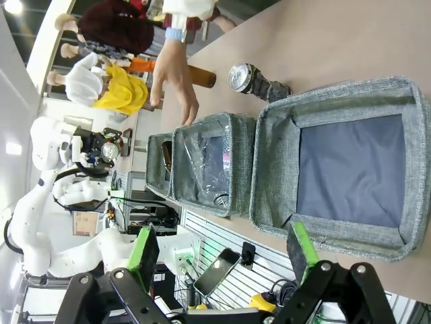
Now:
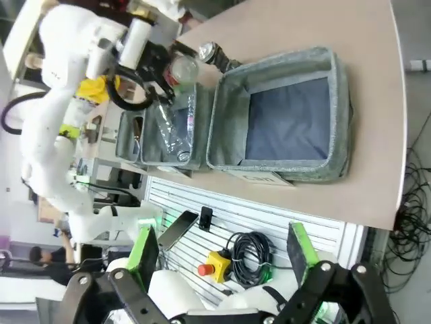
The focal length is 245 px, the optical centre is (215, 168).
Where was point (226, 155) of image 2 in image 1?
[273, 207]
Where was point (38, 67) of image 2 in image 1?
[60, 84]
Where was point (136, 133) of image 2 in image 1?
[166, 160]
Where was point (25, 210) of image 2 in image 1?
[61, 220]
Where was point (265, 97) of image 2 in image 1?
[320, 134]
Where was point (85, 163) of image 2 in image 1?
[119, 176]
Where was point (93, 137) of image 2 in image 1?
[125, 150]
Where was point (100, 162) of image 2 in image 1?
[134, 175]
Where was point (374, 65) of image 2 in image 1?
out of view
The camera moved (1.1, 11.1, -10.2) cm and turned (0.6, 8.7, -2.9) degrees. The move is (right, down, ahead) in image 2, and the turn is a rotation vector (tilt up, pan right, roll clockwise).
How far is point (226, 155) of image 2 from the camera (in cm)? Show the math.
In image 1: (273, 207)
Lens distortion: small
With the camera's turn undone = (273, 207) rotated by (-0.6, -8.7, 2.9) degrees = (233, 211)
Parallax in y = 211 - 155 = 56 px
Pixels from centre = 211 - 168 = 43 px
Depth = (focal length × move down - pixels from centre × move ahead) / parallax = (245 × 11.1 - 43 × (-10.2)) / 56 = (2719.5 - (-438.6)) / 56 = 3158.1 / 56 = 56.4 cm
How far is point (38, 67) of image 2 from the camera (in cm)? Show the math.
In image 1: (60, 84)
Lens distortion: too large to triangulate
Depth by eye ≈ 178.4 cm
